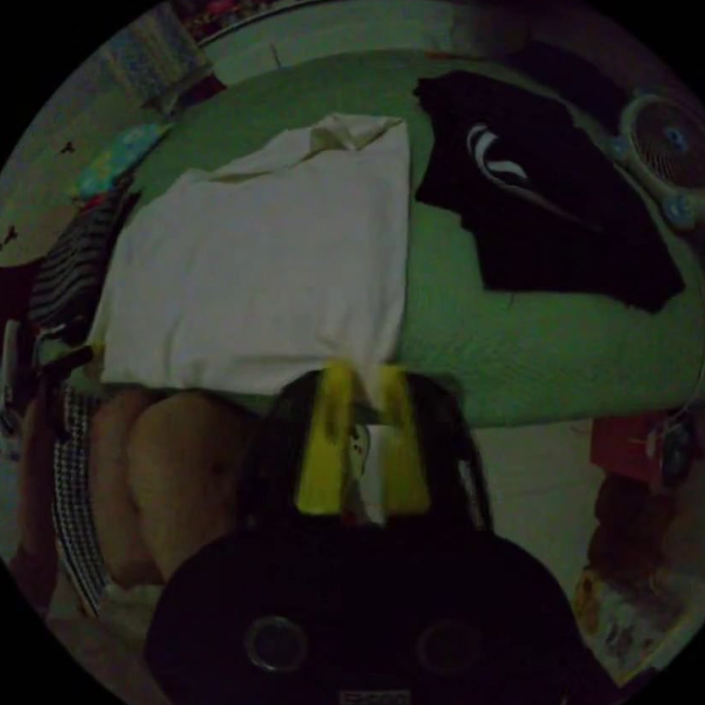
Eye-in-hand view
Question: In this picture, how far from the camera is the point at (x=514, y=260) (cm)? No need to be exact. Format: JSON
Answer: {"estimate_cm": 18}

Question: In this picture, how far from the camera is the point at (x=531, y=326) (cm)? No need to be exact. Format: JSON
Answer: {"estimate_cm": 19}

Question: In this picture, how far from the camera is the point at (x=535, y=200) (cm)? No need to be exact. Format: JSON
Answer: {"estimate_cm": 16}

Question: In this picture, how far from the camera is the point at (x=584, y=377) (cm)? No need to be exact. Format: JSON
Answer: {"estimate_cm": 17}

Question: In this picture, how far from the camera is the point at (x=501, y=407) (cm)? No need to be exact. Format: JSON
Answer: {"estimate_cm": 20}

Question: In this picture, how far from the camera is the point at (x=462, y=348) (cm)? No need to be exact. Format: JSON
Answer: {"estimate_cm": 20}

